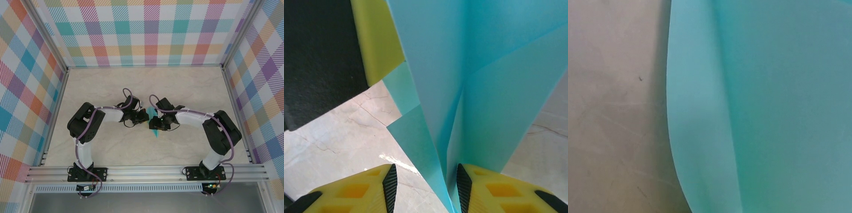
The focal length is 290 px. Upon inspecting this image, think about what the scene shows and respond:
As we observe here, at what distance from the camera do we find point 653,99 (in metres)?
0.071

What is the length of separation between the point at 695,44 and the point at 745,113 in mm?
26

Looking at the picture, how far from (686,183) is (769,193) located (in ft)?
0.094

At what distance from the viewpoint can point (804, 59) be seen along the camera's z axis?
0.085 metres

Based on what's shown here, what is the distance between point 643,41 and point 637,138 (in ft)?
0.073

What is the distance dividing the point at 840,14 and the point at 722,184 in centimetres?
5.9

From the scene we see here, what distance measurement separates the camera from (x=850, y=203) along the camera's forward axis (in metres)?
0.090

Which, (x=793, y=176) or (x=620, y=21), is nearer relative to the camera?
(x=620, y=21)

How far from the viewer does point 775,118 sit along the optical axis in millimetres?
88

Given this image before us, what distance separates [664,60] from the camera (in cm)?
7.1

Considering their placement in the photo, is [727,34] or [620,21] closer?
[620,21]

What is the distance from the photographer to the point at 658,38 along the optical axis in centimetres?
6.9

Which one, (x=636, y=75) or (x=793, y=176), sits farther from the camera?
(x=793, y=176)

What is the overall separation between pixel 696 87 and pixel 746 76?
1.6 centimetres

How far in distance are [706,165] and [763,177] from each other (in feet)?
0.066

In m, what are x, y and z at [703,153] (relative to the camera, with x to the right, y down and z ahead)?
(-0.002, 0.013, 0.083)

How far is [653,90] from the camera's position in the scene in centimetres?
7.0

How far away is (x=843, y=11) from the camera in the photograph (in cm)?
8.3

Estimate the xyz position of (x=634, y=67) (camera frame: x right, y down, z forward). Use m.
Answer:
(-0.017, -0.009, 0.066)

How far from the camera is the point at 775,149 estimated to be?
0.089 metres

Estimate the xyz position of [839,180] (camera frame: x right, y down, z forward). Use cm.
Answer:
(4.0, 2.3, 8.9)
